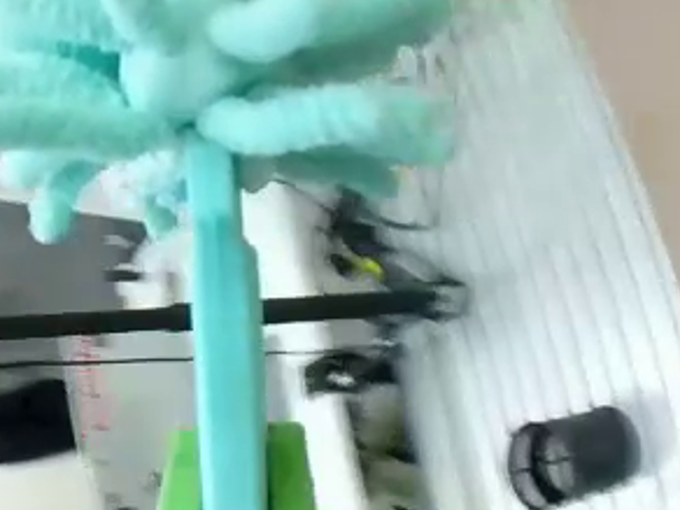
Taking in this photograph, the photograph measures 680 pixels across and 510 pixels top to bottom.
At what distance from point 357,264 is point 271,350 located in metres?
0.151

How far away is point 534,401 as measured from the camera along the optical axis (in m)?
0.813

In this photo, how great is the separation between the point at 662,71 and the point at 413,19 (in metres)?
0.450

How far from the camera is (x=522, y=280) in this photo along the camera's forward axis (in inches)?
32.51

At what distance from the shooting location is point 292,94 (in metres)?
0.114

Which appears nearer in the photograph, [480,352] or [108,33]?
[108,33]

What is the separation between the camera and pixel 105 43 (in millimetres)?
115

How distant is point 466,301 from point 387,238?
0.144 metres

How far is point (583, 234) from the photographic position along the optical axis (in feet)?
2.480

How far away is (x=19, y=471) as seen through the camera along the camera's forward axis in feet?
4.854

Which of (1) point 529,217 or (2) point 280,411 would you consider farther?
(2) point 280,411

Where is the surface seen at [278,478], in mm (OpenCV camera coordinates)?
(-9, 34, 124)

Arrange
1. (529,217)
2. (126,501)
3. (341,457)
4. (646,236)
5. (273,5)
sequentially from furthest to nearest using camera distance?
(126,501) > (341,457) > (529,217) > (646,236) > (273,5)

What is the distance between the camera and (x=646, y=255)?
2.280ft

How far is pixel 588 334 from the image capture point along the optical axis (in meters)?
0.754

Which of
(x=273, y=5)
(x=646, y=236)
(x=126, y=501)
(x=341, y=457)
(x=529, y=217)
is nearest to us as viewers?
(x=273, y=5)

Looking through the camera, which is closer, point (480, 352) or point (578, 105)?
point (578, 105)

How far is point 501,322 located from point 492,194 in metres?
0.131

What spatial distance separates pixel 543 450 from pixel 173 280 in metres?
0.734

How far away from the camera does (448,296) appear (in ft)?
2.953

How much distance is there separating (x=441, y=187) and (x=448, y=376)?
20.7 cm

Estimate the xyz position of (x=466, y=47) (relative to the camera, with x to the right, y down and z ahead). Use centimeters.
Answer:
(13.9, -21.8, 86.9)

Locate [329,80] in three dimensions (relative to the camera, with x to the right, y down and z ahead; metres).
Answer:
(-0.001, -0.025, 0.120)
